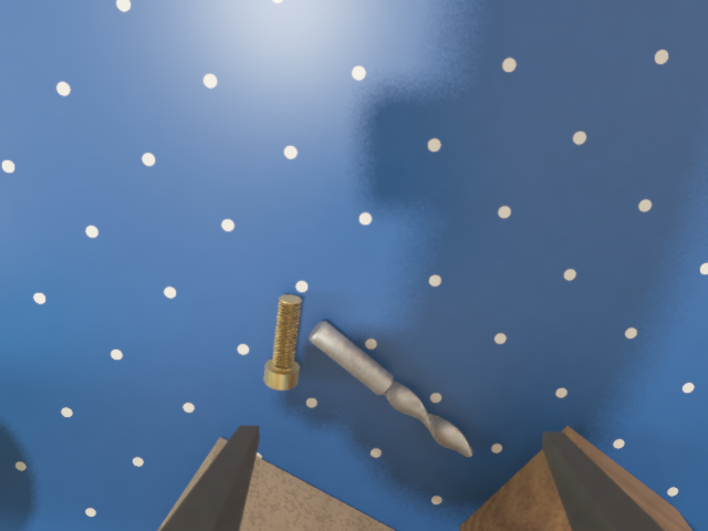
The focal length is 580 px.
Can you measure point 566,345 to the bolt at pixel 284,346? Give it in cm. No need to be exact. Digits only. 10
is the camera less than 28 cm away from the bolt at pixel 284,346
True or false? True.
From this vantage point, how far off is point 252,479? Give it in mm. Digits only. 215
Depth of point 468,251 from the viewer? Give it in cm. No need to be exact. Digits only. 20
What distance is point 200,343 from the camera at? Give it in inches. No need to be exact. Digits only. 8
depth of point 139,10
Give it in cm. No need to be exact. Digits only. 18
